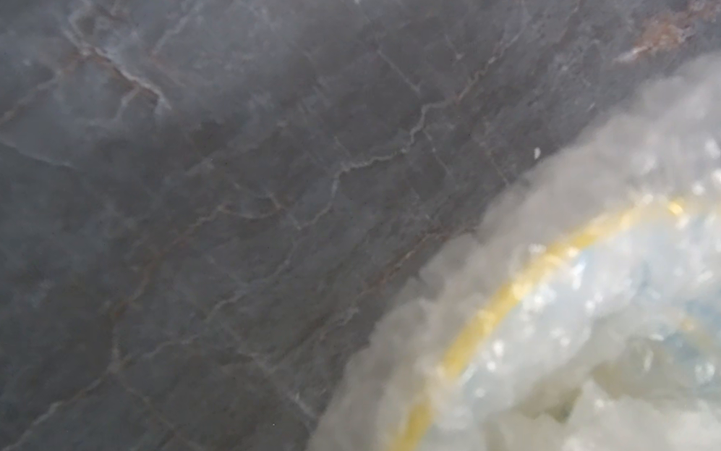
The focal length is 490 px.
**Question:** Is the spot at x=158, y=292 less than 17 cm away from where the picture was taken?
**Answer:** yes

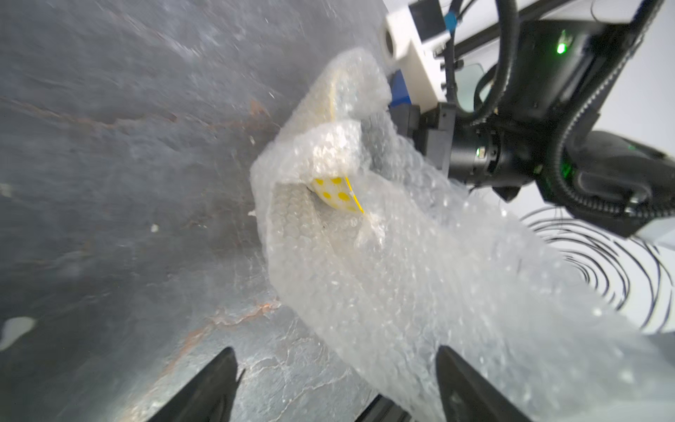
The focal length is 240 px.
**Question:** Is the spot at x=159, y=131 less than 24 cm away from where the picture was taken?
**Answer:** yes

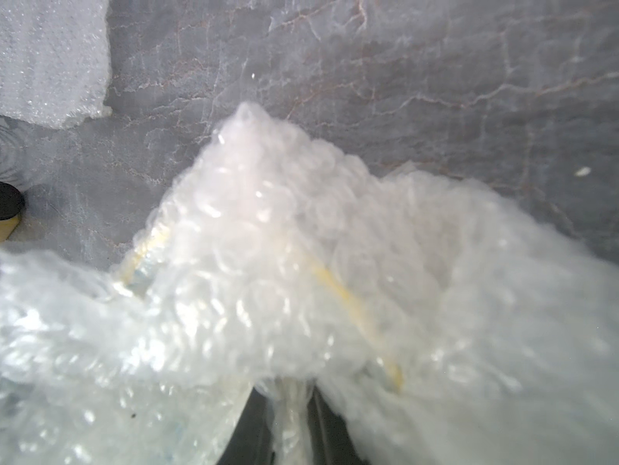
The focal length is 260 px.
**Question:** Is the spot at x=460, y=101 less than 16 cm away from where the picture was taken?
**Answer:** yes

